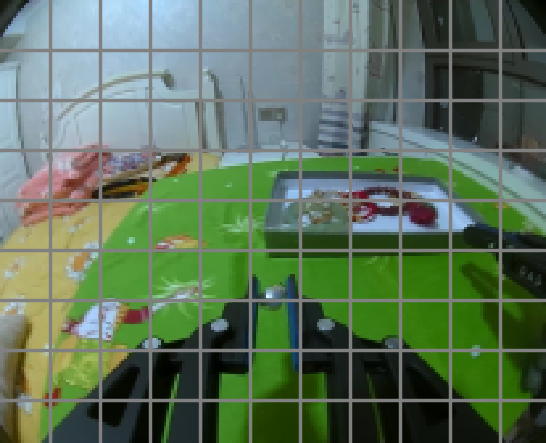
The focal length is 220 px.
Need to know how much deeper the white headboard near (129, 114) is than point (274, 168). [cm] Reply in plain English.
I'd say 64.7 cm.
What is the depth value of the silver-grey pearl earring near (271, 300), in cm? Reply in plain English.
It's about 11.3 cm away.
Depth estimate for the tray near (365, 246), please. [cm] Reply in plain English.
20.9 cm from the camera.
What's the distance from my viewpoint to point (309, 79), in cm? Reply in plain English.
Roughly 123.5 cm from the viewpoint.
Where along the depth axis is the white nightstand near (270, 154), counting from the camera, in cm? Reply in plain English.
Close to 120.8 cm.
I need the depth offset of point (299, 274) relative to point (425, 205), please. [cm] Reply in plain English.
Close to -4.9 cm.
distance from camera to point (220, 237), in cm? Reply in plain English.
26.5 cm from the camera.
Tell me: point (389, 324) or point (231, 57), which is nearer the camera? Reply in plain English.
Point (389, 324) is closer.
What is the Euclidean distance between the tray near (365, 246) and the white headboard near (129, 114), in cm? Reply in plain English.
It comes to 156.2 cm.
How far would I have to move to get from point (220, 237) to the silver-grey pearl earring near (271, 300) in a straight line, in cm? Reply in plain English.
16.6 cm or so.
